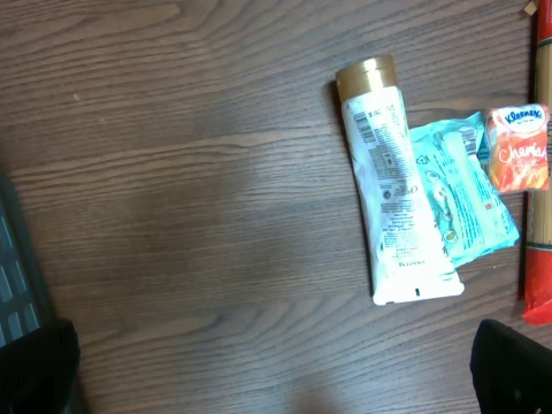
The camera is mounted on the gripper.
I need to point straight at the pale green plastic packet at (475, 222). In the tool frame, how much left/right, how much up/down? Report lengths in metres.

To center the pale green plastic packet at (475, 222) on the tool axis, the gripper moves 0.177 m right and 0.078 m down.

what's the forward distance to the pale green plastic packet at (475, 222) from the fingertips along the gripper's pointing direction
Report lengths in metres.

Looks like 0.209 m.

